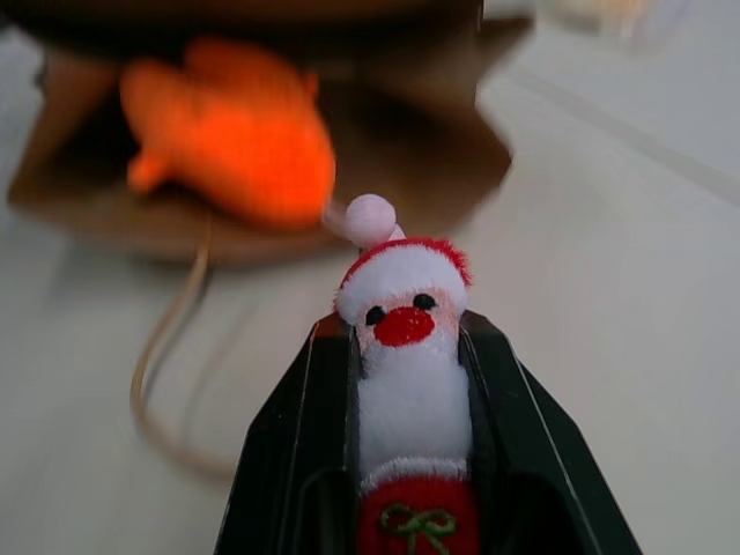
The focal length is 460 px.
The bright orange fish at (232,128) lies at a distance from the red-and-white Santa at (405,348) of about 12.9 centimetres.
The point at (228,112) lies at a distance from the point at (226,328) of about 8.5 centimetres.
The point at (375,409) lies at a distance from the point at (488,502) of about 2.0 centimetres.
The point at (281,94) lies at a distance from the point at (345,383) of about 15.0 centimetres.
When the bright orange fish at (232,128) and the red-and-white Santa at (405,348) are compared by camera distance, the farther is the bright orange fish.
Of the point at (279,219) and the point at (345,383), the one sitting further away is the point at (279,219).
